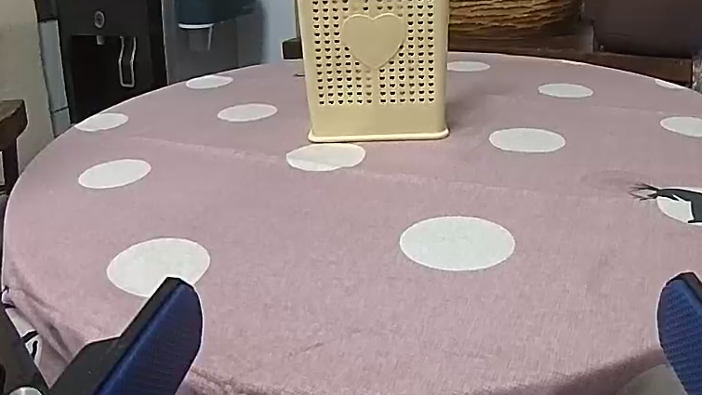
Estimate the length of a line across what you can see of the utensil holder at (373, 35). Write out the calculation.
Real size: about 13.4 cm
Opposite edges: (303, 60), (447, 55)
Apparent size = sqrt((447 - 303)^2 + (60 - 55)^2) = 144 px
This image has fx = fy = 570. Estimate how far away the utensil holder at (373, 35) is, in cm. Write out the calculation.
Distance from the camera = focal length * real size / apparent size = 570 * 13.4 / 144 = 53.0 cm
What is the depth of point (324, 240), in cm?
36.2
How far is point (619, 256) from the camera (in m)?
0.329
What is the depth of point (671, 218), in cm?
37.2
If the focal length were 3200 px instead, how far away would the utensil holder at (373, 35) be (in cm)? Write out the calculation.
Distance from the camera = focal length * real size / apparent size = 3200 * 13.4 / 144 = 297.8 cm
